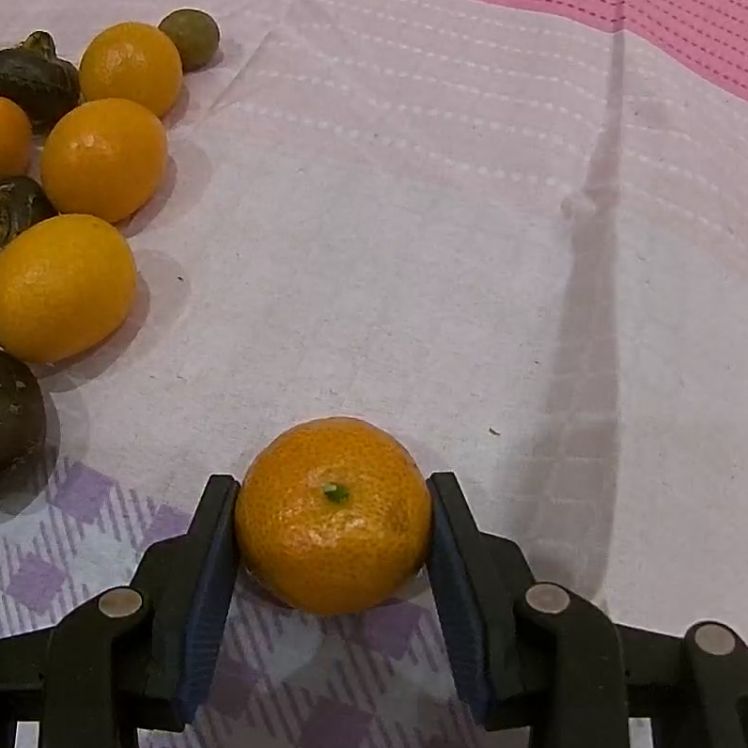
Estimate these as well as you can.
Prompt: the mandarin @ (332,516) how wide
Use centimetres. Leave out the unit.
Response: 3.8

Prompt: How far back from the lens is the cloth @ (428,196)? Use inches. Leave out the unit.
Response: 6.6

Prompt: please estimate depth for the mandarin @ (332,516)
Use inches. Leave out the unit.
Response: 3.9

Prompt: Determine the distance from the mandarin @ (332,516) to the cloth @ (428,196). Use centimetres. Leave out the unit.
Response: 10.6

